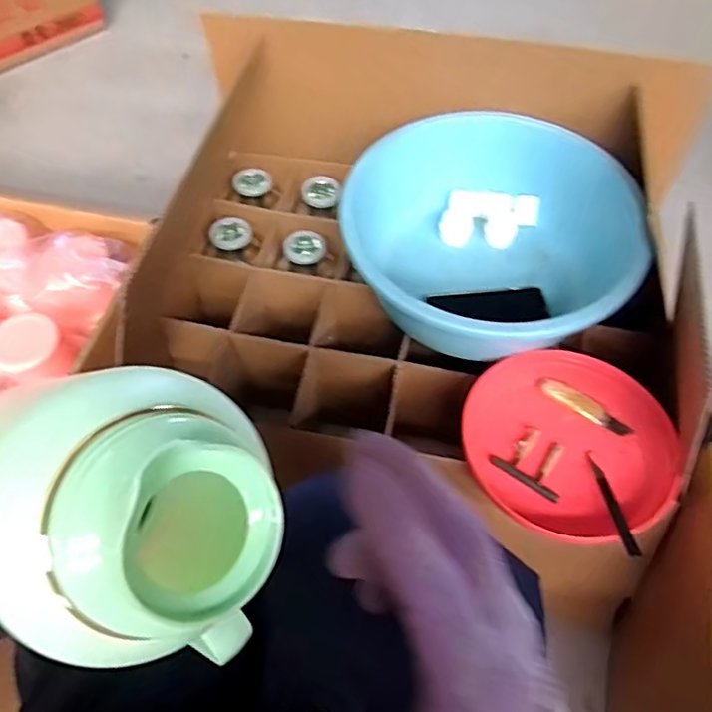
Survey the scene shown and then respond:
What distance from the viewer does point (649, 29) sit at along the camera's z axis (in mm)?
1665

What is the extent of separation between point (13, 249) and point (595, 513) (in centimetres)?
77.1

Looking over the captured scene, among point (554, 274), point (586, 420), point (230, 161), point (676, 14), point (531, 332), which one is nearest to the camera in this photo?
point (531, 332)

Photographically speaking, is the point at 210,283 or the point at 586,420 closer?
the point at 586,420

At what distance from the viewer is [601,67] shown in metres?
0.794

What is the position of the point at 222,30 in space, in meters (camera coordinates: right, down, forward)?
(-0.176, -0.431, 0.812)

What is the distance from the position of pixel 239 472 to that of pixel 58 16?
1599mm

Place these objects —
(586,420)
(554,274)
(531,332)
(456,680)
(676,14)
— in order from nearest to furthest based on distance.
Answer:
(456,680) < (531,332) < (586,420) < (554,274) < (676,14)

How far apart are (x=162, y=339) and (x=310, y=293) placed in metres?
0.215

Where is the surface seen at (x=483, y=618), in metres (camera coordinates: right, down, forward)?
(0.042, 0.087, 0.204)

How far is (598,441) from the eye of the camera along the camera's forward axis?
727 millimetres

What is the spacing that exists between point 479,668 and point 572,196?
0.768 metres

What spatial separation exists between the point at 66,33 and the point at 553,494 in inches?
58.86

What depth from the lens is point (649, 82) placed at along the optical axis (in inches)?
30.08

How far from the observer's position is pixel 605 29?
171.8 centimetres

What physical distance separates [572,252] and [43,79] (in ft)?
4.027

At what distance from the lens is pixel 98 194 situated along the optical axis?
54.60 inches

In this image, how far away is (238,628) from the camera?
30.1cm

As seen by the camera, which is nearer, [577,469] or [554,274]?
[577,469]

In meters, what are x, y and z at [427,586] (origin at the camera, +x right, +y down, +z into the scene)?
(0.023, 0.075, 0.199)

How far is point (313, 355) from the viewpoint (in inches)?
30.92

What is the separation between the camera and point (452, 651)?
0.201m
